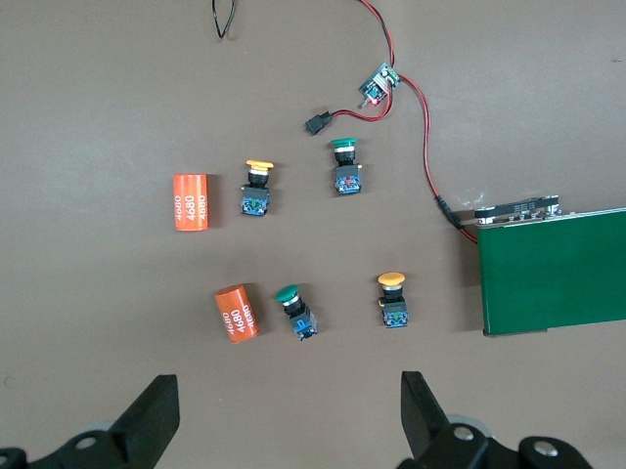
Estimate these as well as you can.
(1) If this image were rotated a full 360 degrees, on which side of the green-capped button at pixel (288, 293) would the yellow-capped button at pixel (392, 278) be, right or left?
Solution: right
(2) With a barrier placed midway between the yellow-capped button at pixel (392, 278) and the green-capped button at pixel (288, 293), which side of it in the image, left or right, would the arm reach to grab the yellow-capped button at pixel (392, 278)?
Solution: right
